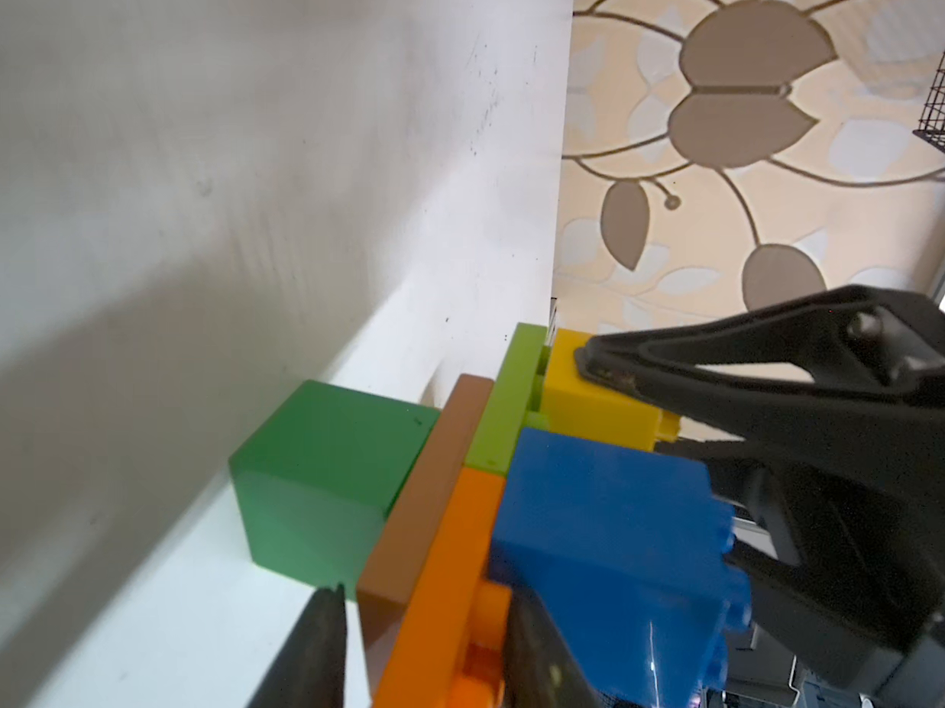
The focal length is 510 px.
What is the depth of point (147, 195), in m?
0.081
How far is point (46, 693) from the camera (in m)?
0.078
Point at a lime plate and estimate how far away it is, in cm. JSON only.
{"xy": [511, 401], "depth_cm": 12.7}
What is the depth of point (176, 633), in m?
0.103
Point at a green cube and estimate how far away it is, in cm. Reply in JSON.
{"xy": [328, 473], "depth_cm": 10.9}
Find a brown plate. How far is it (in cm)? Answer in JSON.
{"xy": [423, 489], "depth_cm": 10.3}
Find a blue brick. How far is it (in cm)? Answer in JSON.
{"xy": [606, 544], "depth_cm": 9.0}
